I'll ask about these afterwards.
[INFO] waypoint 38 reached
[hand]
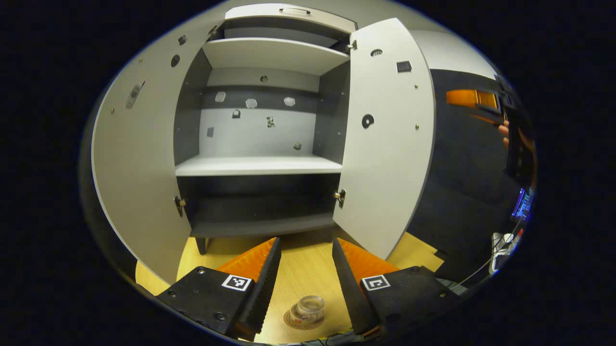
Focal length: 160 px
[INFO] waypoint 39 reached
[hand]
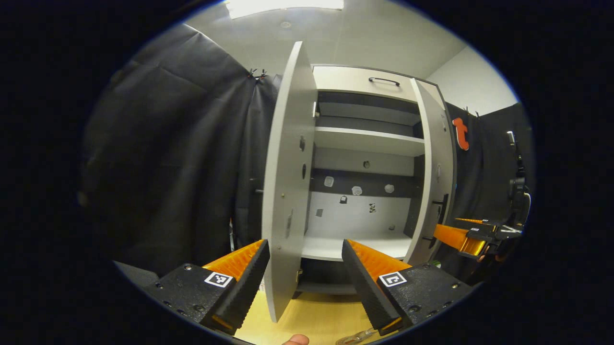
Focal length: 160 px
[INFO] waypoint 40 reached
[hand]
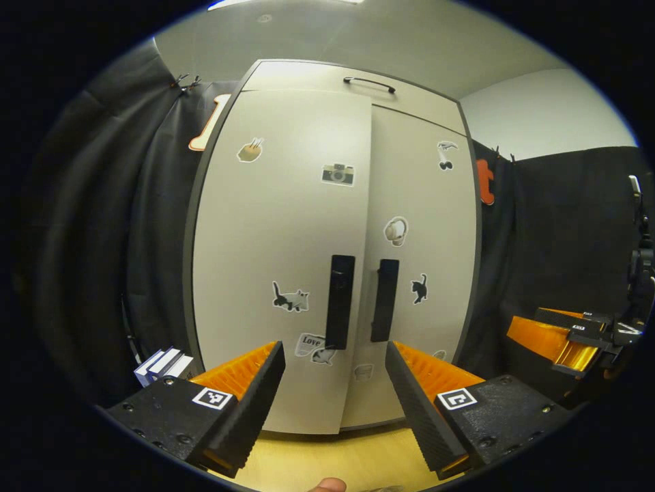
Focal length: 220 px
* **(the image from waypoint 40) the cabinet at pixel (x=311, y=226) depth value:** 27.4 cm
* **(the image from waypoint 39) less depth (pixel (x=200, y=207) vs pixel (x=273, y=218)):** Pixel (x=273, y=218)
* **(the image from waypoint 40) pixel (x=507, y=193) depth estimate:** 69.5 cm
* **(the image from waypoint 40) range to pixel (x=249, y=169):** 26.9 cm
